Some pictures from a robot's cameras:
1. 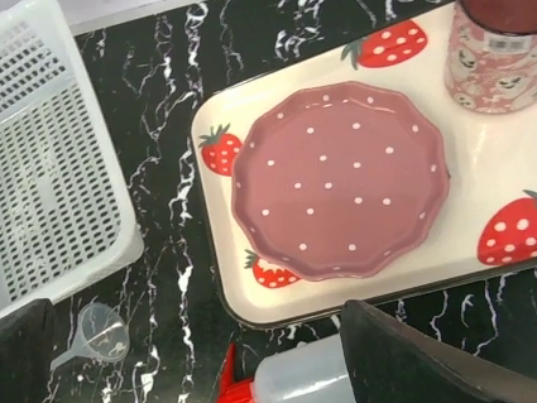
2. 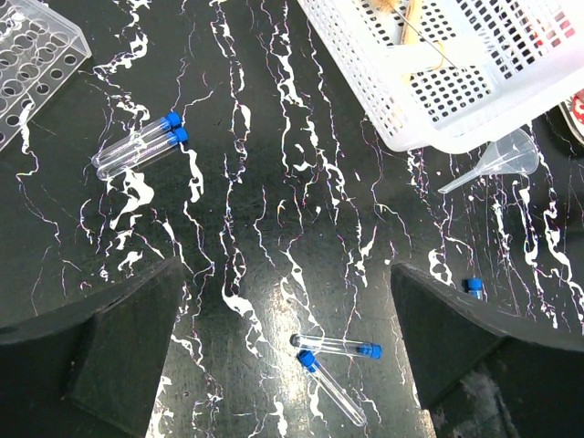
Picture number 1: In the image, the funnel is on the left.
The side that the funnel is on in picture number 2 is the right.
